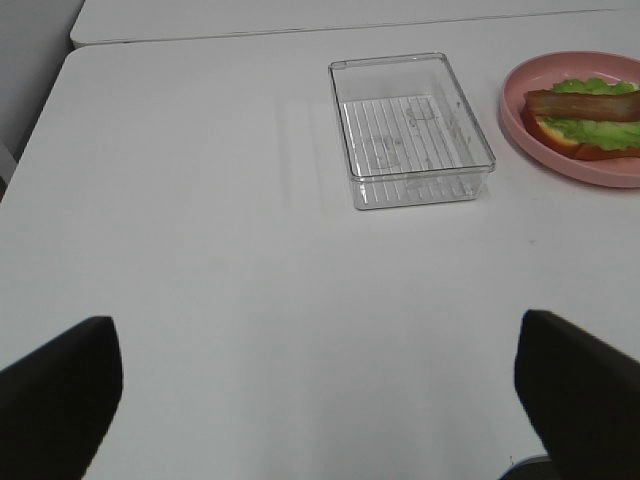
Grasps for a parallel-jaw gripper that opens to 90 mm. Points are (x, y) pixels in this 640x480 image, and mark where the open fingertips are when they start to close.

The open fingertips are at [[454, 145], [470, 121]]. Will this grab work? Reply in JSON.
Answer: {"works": false, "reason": "slips"}

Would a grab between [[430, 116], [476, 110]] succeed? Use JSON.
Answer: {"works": true}

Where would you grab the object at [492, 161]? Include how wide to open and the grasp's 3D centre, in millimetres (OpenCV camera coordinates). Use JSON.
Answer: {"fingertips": [[435, 129], [482, 121]], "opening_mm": 53, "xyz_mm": [149, -99, 526]}

